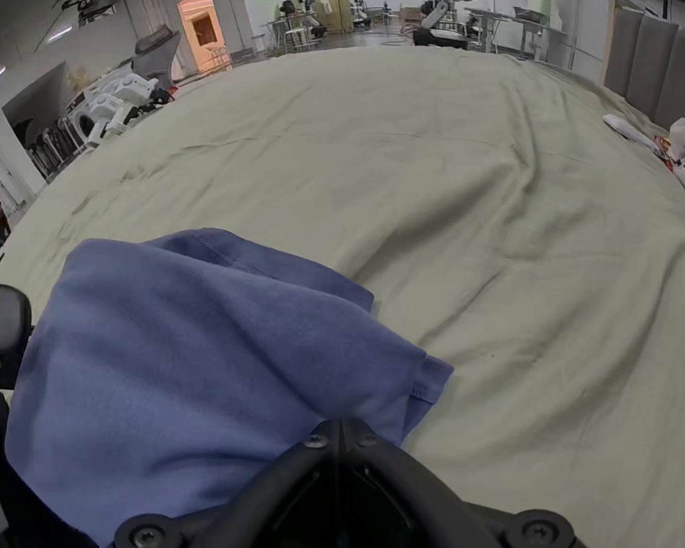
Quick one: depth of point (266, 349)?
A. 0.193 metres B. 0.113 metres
B. 0.113 metres
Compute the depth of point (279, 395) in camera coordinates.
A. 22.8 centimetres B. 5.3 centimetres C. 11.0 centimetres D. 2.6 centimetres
C. 11.0 centimetres
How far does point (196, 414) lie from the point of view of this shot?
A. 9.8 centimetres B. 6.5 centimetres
A. 9.8 centimetres
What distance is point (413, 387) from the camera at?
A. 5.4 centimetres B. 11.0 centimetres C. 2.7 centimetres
B. 11.0 centimetres
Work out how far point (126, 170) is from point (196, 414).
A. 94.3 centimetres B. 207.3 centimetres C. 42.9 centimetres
C. 42.9 centimetres
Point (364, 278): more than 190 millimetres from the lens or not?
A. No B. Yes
A. No
